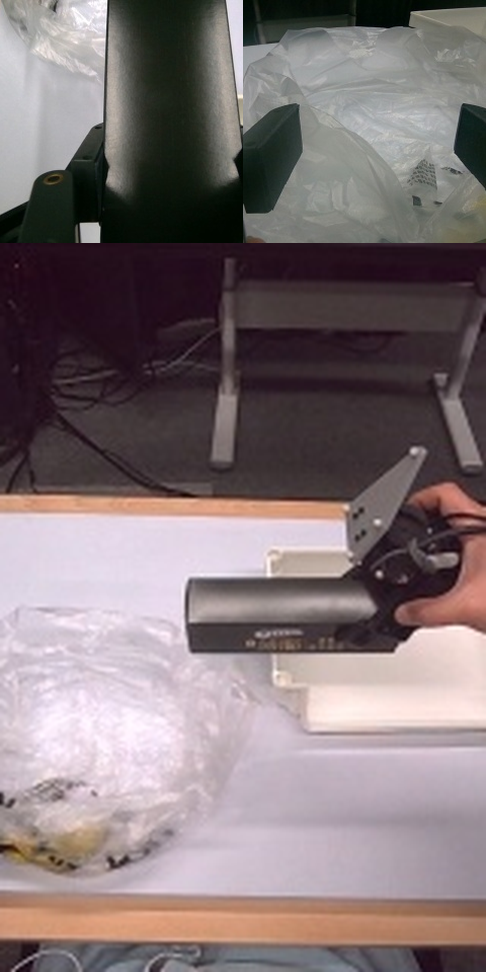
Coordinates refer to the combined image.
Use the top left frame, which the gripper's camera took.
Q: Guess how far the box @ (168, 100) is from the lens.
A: That's 70 mm.
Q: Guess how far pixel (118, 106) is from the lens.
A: That's 73 mm.
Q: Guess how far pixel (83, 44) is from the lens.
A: That's 254 mm.
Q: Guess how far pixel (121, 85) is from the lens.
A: That's 74 mm.
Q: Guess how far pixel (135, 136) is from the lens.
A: That's 69 mm.
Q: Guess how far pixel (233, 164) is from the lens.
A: That's 63 mm.
